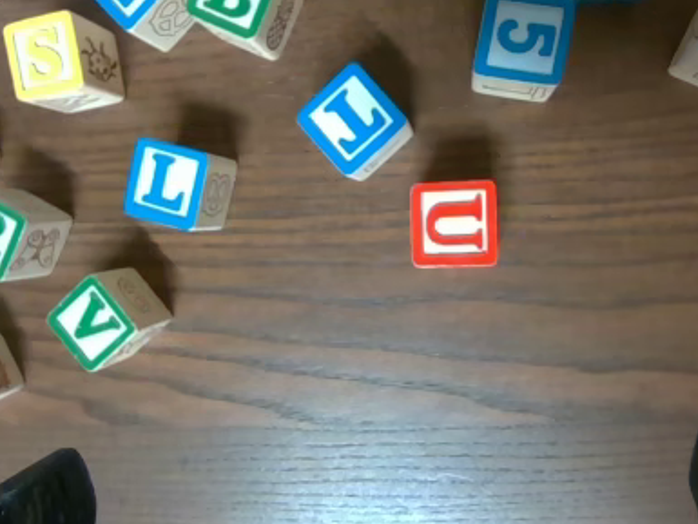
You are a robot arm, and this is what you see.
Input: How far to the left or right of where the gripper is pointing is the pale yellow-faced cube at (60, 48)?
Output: 122 mm left
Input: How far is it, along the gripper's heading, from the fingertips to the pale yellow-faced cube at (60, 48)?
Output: approx. 168 mm
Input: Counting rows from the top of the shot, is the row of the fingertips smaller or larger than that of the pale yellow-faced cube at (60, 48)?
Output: larger
